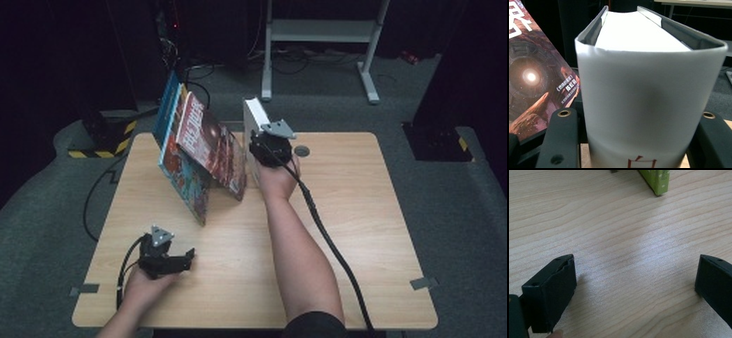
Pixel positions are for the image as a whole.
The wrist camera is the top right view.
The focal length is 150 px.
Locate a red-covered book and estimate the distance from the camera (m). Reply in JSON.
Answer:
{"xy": [519, 76], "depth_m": 0.168}

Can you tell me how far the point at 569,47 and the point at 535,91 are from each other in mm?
1219

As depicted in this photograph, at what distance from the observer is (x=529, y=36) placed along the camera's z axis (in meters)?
0.191

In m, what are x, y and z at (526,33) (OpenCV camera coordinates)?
(-0.121, -0.065, 0.190)

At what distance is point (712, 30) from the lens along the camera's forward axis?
150.1cm

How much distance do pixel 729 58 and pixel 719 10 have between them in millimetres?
620

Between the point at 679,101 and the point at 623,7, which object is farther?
the point at 623,7

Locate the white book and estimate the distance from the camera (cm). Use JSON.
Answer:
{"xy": [648, 97], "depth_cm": 4.6}

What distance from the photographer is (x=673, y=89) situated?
1.79 inches

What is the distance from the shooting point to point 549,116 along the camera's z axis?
184 millimetres

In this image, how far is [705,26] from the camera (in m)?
1.503

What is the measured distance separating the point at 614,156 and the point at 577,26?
4.440 ft

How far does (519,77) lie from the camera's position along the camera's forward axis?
0.547 ft

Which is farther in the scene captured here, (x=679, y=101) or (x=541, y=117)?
(x=541, y=117)

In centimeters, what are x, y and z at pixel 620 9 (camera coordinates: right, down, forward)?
(-0.5, -79.2, 160.9)

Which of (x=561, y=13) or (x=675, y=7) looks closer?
(x=561, y=13)

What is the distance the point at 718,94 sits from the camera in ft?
4.698

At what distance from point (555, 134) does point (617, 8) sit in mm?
1778

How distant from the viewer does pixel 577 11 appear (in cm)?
119.7
